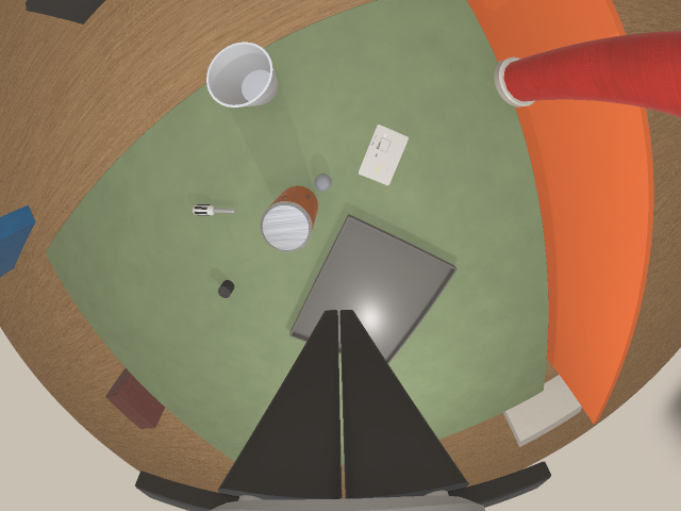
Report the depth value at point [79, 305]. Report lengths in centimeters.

53.6 centimeters

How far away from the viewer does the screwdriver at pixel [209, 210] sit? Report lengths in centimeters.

43.1 centimeters

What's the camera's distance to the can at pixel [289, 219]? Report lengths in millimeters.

333 millimeters

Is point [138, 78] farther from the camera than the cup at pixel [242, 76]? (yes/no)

Yes

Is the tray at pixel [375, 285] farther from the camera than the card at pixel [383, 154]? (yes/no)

Yes

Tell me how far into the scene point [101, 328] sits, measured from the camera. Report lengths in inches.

22.3 inches

